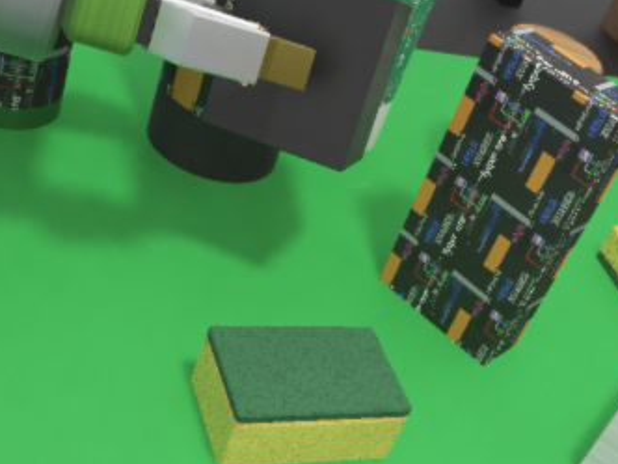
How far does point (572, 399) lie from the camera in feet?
1.901

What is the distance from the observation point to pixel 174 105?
62.7cm

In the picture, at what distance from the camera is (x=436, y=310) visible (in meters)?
0.590

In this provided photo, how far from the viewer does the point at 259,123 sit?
1.653 feet

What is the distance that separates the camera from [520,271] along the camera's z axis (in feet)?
1.785

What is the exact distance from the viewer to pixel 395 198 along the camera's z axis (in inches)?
27.44

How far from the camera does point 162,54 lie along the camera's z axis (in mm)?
430

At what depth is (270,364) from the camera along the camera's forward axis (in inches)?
18.48
